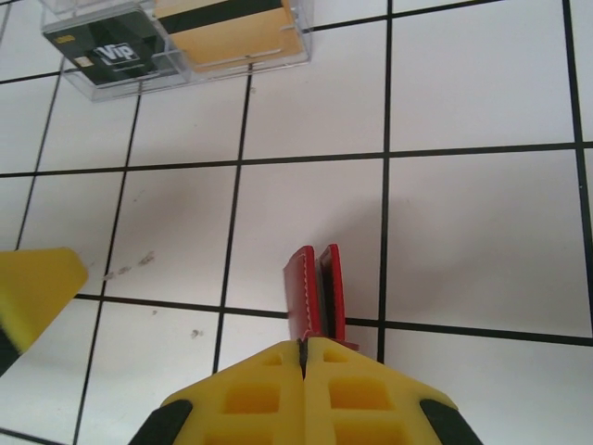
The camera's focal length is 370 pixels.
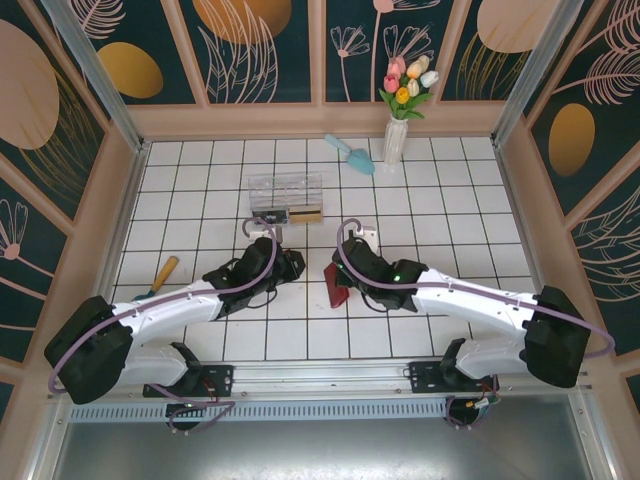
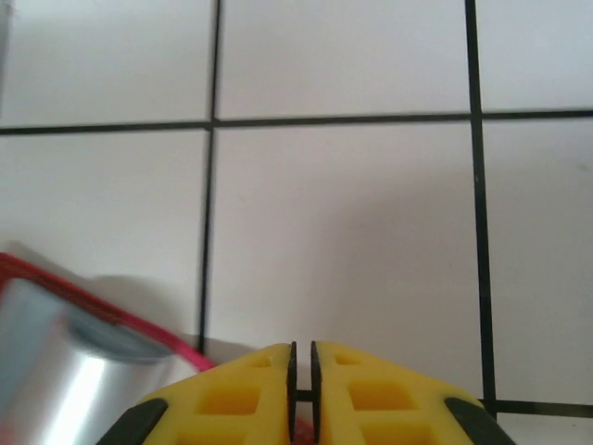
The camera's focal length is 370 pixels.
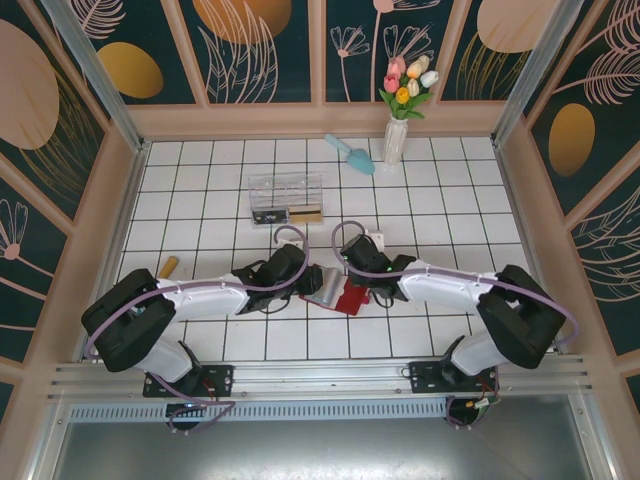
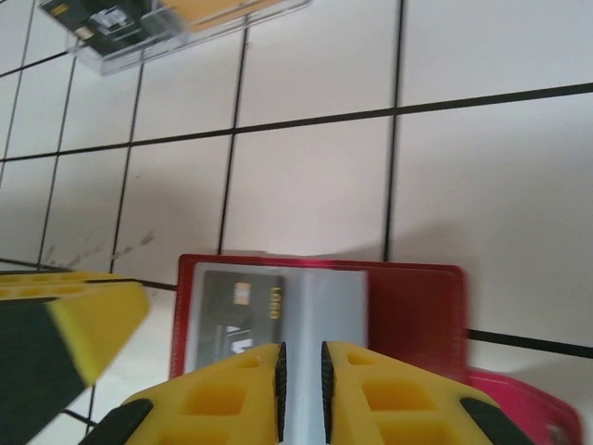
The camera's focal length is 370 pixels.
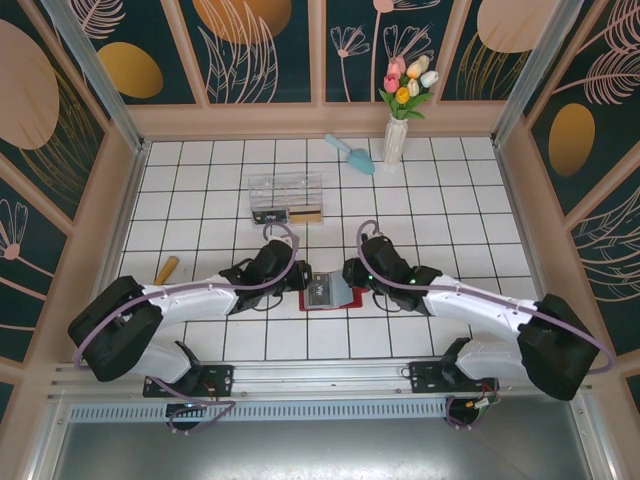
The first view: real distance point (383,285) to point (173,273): 14.0 centimeters
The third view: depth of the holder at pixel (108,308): 13.8 centimeters
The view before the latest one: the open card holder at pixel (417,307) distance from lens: 15.7 centimeters
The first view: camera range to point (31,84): 34.7 centimeters
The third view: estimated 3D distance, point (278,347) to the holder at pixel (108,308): 8.5 centimeters
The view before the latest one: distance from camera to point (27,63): 37.7 centimeters
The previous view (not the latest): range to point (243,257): 20.6 centimeters
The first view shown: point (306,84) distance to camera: 25.2 centimeters
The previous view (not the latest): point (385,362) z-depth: 7.7 centimeters
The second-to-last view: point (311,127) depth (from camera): 19.9 centimeters
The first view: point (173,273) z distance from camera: 25.0 centimeters
